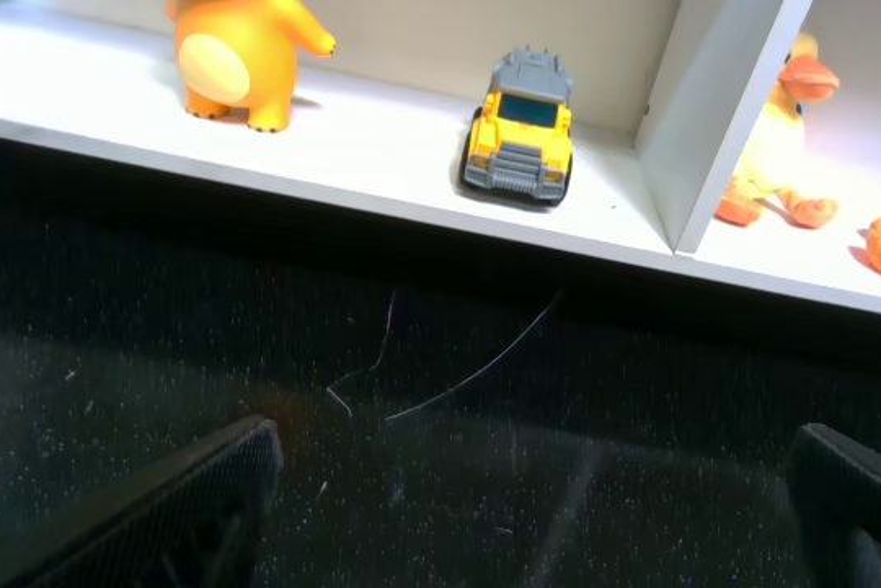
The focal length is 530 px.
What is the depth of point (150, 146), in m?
0.286
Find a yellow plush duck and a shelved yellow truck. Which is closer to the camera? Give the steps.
Yellow plush duck: pixel (770, 162), depth: about 34.4 cm
Shelved yellow truck: pixel (517, 157), depth: about 27.9 cm
Comparison: 27.9 < 34.4
Closer to the camera: shelved yellow truck
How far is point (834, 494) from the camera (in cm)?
8.1
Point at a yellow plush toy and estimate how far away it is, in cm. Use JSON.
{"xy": [239, 35], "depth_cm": 28.5}
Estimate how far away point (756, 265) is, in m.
0.303
